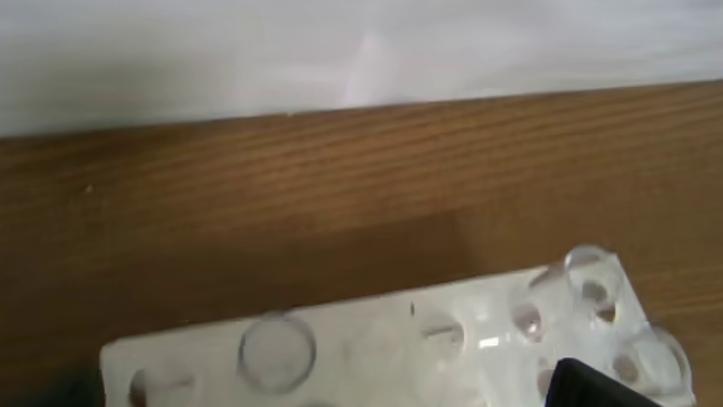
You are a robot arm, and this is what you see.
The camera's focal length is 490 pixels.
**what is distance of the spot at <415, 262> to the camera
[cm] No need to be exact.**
Approximately 26 cm.

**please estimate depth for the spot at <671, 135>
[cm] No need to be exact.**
Approximately 36 cm.

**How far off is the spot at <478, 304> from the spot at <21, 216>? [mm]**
Approximately 216 mm.

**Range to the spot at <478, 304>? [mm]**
Approximately 164 mm.

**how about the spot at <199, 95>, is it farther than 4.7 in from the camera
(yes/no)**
Yes.

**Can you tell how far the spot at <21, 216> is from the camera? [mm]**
Approximately 224 mm.

